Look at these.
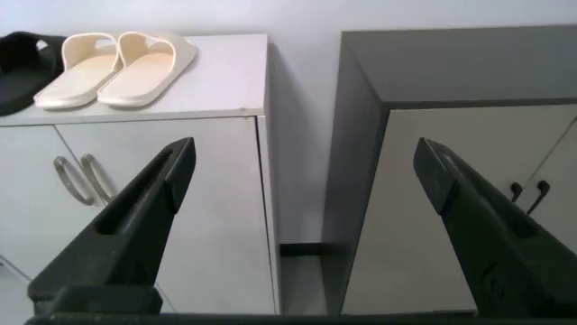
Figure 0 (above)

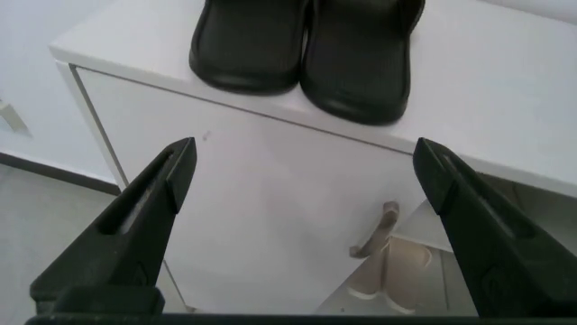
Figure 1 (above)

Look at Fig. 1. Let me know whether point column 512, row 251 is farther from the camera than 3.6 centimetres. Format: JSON {"estimate": true}
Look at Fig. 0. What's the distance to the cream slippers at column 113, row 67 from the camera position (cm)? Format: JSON {"estimate_cm": 45.8}
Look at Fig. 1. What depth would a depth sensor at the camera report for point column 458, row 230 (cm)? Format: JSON {"estimate_cm": 9.6}
